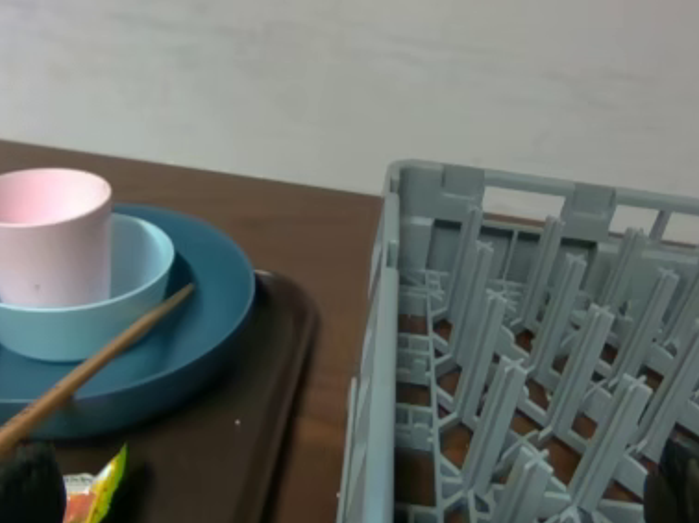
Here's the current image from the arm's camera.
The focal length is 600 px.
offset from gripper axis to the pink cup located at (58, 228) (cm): left 15, down 3
